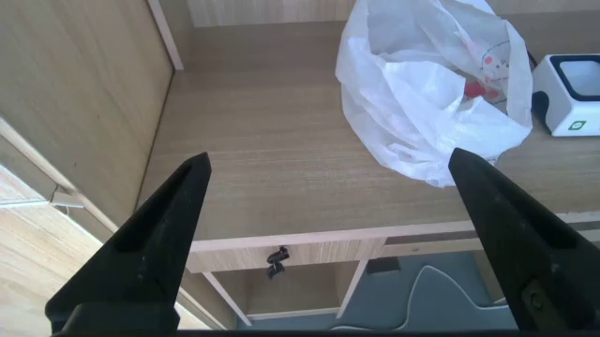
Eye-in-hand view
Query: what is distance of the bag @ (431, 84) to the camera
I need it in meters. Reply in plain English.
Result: The depth of the bag @ (431, 84) is 0.317 meters.
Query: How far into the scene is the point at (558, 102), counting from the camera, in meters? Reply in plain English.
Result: The camera is separated from the point at (558, 102) by 0.404 meters.
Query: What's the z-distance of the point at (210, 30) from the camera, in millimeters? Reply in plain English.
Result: The point at (210, 30) sits 572 millimeters from the camera.
